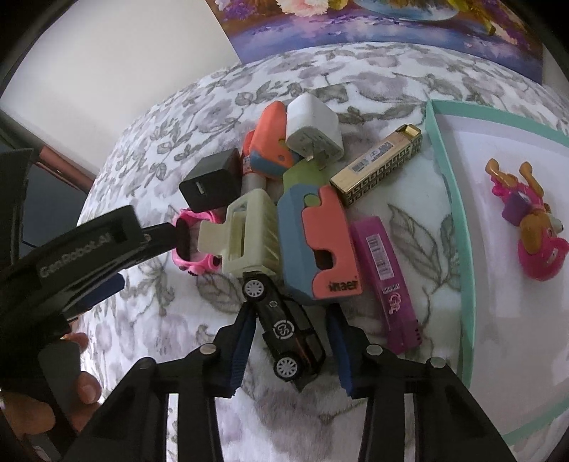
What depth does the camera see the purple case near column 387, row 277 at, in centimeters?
Around 11.0 centimeters.

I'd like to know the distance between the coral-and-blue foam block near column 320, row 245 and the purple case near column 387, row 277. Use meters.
I'd say 0.042 meters.

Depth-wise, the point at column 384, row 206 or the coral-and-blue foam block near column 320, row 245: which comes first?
That's the coral-and-blue foam block near column 320, row 245.

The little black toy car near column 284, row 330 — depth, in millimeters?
100 millimeters.

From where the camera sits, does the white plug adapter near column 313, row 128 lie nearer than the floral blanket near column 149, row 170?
yep

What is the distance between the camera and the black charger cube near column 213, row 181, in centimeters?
Depth: 14.6 centimeters.

